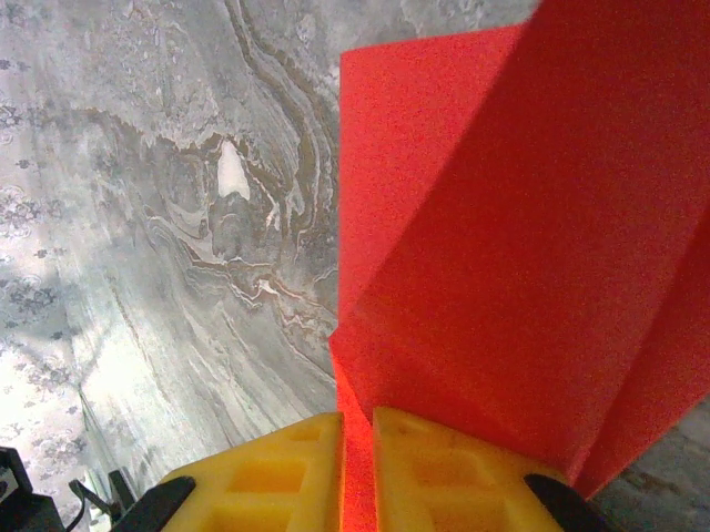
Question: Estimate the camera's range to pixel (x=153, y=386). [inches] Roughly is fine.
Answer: Roughly 10 inches from the viewpoint.

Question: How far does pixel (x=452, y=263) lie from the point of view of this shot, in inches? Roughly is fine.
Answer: It's 3 inches away.

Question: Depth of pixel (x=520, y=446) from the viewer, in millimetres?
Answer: Estimated at 70 millimetres.

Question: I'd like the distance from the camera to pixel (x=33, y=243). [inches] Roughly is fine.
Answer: 22 inches from the camera.

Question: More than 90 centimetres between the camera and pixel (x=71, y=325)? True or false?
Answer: False.

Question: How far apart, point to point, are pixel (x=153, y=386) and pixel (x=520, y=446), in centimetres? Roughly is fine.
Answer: 25 centimetres

